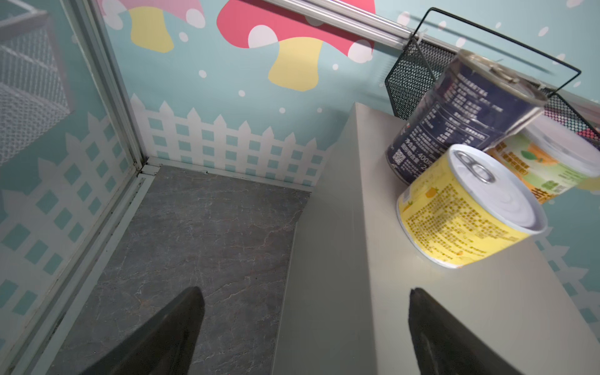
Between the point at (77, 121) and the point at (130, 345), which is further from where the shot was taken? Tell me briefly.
Probably the point at (77, 121).

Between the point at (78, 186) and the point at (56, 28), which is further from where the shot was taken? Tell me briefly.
Probably the point at (78, 186).

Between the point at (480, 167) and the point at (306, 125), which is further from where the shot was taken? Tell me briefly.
Probably the point at (306, 125).

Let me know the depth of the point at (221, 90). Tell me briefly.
Around 46.3 centimetres.

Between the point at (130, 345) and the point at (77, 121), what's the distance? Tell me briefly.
Somewhere around 50.9 centimetres.

